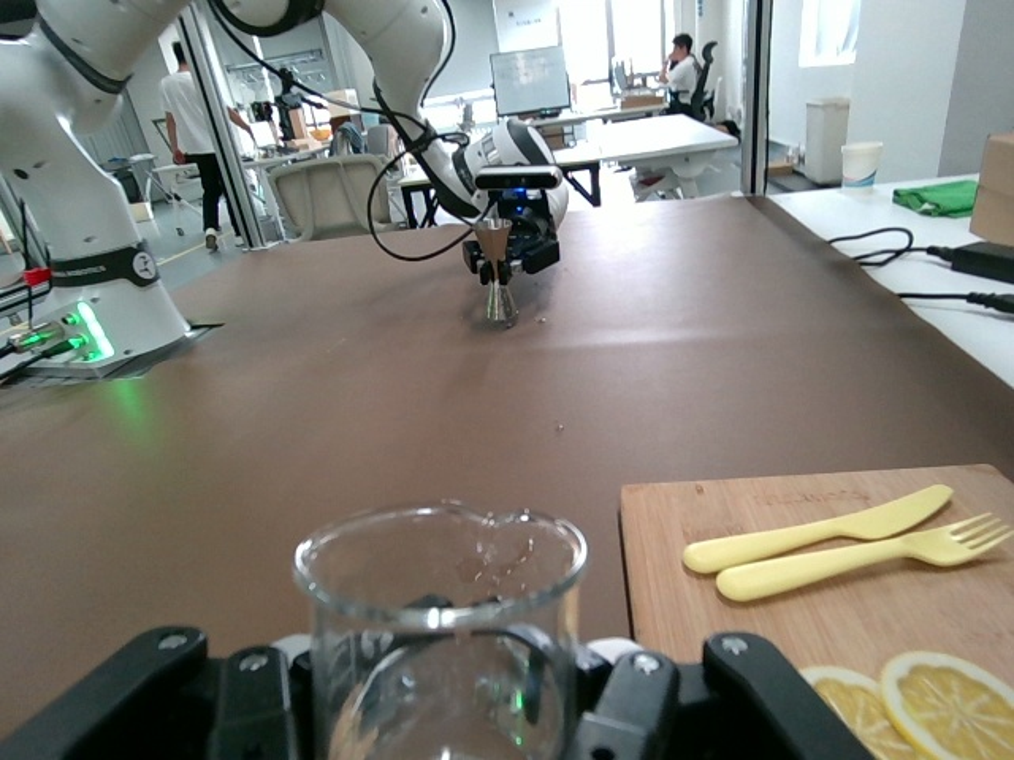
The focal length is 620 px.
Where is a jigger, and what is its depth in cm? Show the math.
Location: (491, 230)
Opposite edges: (492, 219), (500, 323)
Size in the image = sqrt((500 - 492)^2 + (323 - 219)^2) = 104 px
True size ≈ 13.1 cm
Distance = focal length * true size / size in the image = 620 * 13.1 / 104 = 78.1 cm
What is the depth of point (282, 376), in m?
0.73
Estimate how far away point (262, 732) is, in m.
0.09
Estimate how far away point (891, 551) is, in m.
0.33
